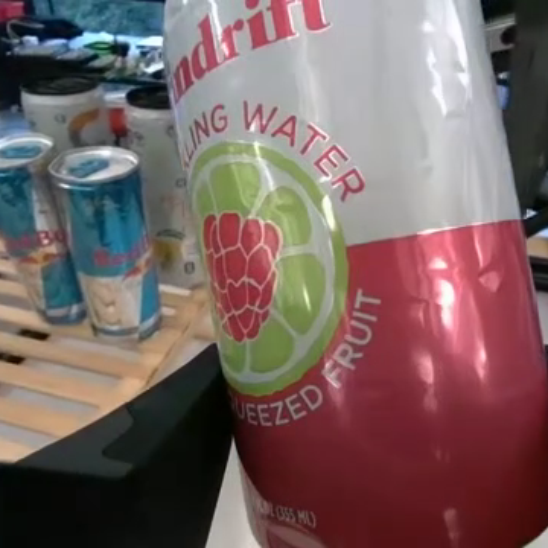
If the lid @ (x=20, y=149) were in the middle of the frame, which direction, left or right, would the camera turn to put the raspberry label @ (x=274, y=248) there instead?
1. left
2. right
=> 2
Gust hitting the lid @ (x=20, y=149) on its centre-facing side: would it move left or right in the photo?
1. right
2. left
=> 2
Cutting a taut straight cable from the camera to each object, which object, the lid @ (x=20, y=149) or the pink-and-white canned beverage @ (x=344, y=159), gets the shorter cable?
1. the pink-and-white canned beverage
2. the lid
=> 1
